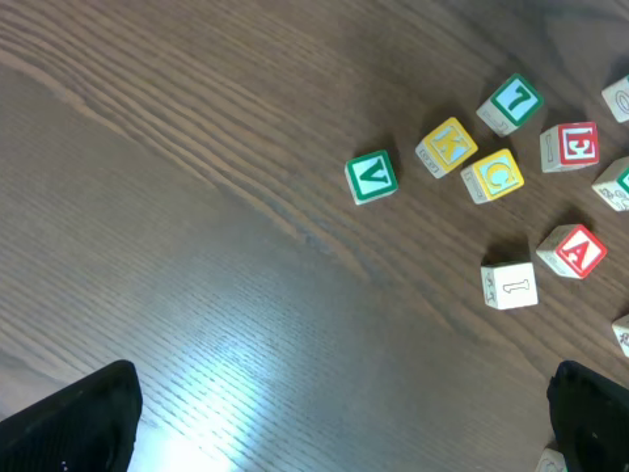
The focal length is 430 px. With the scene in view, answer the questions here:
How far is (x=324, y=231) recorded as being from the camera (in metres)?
0.332

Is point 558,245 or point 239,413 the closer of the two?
point 558,245

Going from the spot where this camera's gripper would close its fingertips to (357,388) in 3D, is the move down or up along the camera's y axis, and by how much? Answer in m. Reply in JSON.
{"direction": "down", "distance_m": 0.085}

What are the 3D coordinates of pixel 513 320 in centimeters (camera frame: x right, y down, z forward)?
(15.6, 6.6, 32.4)

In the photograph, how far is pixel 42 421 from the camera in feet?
0.227

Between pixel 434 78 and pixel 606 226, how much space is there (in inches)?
7.10

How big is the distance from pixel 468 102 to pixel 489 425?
10.01 inches

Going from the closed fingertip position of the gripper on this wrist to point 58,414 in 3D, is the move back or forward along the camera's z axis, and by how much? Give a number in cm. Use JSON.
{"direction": "back", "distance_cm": 2.3}

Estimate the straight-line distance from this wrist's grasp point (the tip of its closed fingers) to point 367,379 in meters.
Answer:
0.248

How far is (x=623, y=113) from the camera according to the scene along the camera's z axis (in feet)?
1.031

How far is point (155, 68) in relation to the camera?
341mm

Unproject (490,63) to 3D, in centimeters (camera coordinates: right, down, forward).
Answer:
(14.0, -13.7, 32.9)

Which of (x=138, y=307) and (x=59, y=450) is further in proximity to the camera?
(x=138, y=307)

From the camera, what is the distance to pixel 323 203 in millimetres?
332

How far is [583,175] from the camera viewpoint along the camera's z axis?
32.4 centimetres

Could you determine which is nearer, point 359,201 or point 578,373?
point 578,373

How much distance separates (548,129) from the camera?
32.6 centimetres

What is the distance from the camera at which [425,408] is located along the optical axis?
1.068 feet

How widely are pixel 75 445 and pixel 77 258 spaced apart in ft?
0.979

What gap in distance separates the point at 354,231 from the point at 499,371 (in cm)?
15.8

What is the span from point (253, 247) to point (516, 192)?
21.1cm

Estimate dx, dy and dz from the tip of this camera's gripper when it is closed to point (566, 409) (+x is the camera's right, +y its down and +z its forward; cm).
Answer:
(4.6, 0.2, -1.2)

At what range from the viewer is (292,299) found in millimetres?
332

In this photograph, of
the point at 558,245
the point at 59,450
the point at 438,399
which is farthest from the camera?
the point at 438,399

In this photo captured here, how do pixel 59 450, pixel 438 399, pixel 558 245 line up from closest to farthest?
pixel 59 450 < pixel 558 245 < pixel 438 399

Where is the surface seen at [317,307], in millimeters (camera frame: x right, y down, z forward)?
(3, 55, 331)

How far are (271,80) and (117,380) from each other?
0.290 meters
